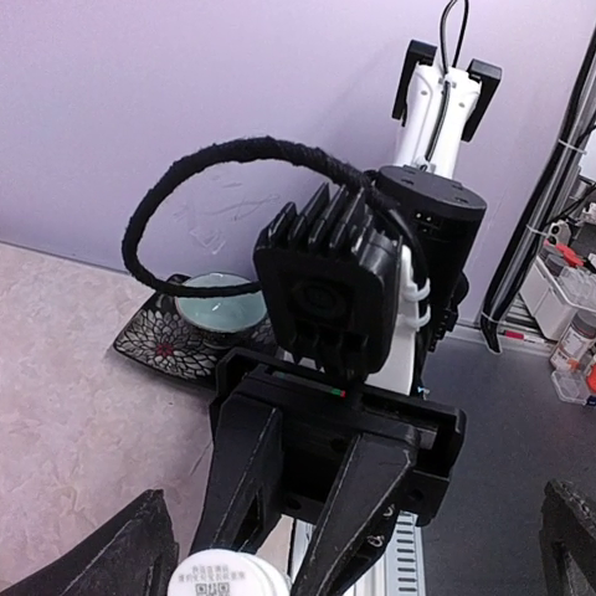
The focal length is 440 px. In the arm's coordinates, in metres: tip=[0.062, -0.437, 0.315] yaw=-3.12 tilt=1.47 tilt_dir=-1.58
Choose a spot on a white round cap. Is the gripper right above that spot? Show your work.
White round cap: pixel (207, 571)
Spot straight below the gripper: (331, 559)
Gap right in the picture ≈ -0.031 m
Gap up in the picture ≈ -0.015 m
Picture right, in the arm's axes = (cos(yaw), sin(yaw)) = (cos(-3.12), sin(-3.12)) = (-1.000, -0.022)
Picture up, in the arm's axes = (-sin(yaw), cos(yaw)) = (0.022, -1.000)
Move = gap right × picture right + gap up × picture up = -0.031 × (-1.000, -0.022) + (-0.015) × (0.022, -1.000) = (0.031, 0.016) m
Goal = tip + move = (0.062, -0.437) + (0.031, 0.016) = (0.093, -0.421) m
Length of the move = √(0.031² + 0.016²) = 0.035 m
Lined up (within 0.02 m)? 0.035 ≥ 0.02, so no
